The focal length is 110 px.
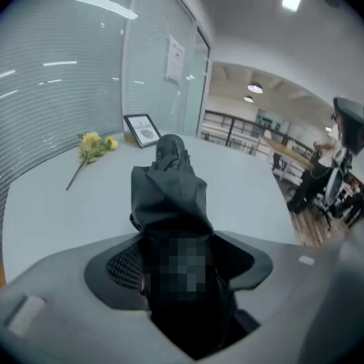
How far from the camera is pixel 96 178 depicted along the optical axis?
0.954 ft

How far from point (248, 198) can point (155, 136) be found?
543 mm

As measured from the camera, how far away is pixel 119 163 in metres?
0.372

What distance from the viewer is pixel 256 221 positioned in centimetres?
23.7

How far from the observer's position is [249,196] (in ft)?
1.028

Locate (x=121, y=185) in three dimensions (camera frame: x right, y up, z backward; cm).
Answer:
(-17.5, -1.0, -28.5)

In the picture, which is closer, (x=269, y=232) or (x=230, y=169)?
(x=269, y=232)

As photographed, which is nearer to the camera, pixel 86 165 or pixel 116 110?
pixel 86 165

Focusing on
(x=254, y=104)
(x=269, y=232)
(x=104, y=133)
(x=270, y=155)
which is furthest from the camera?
(x=254, y=104)

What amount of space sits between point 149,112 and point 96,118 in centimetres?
52.2

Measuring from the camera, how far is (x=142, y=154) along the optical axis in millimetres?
458

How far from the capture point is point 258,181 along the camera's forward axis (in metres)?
0.395

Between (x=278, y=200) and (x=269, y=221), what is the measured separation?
0.460 feet

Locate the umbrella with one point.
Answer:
(171, 191)

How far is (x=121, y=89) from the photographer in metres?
0.552

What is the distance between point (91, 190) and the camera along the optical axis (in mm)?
248

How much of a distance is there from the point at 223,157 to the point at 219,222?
41.0 cm

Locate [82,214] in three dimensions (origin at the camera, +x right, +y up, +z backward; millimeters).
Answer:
(-230, -76, -189)
